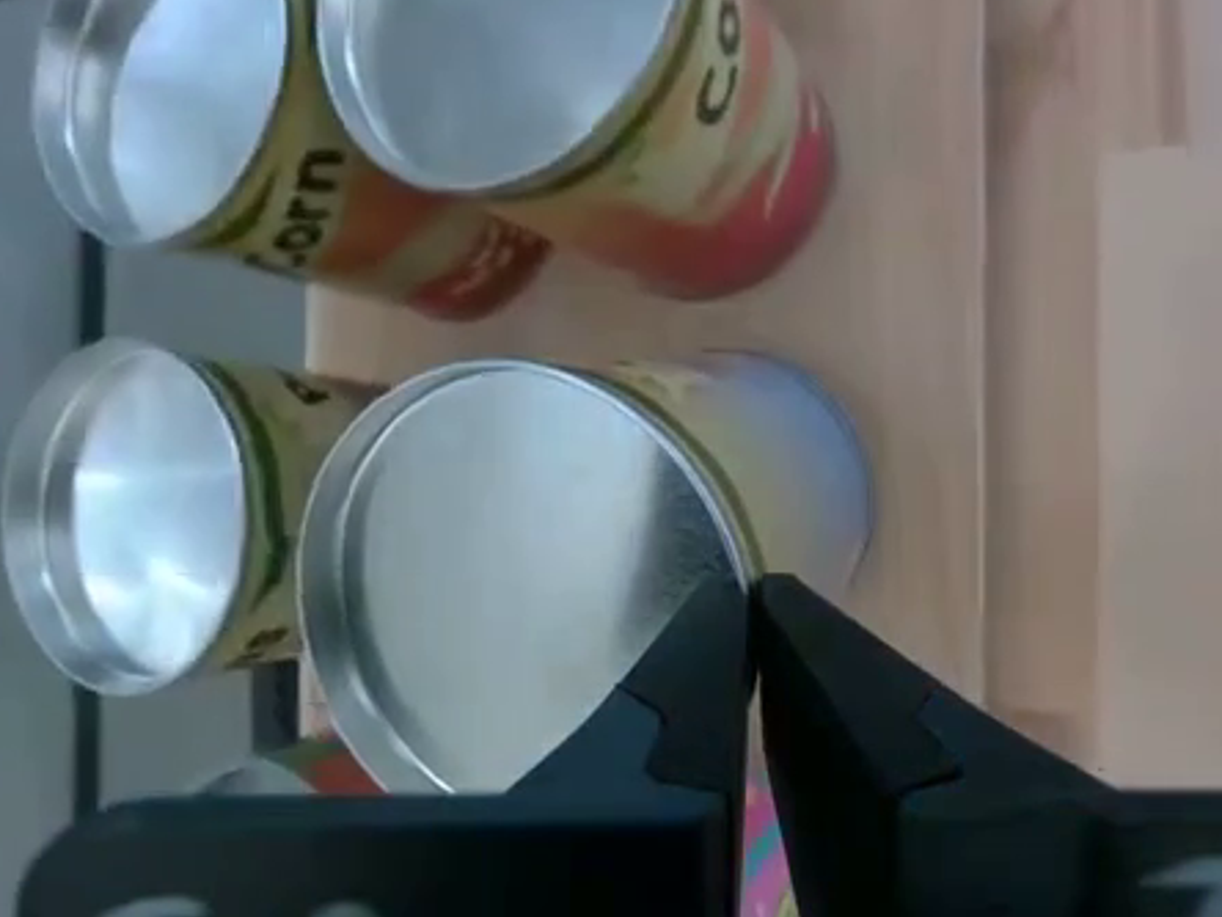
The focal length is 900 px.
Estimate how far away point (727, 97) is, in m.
0.13
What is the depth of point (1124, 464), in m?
0.22
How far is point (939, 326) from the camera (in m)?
0.19
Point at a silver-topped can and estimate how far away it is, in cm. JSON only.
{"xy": [172, 441], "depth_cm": 14.9}
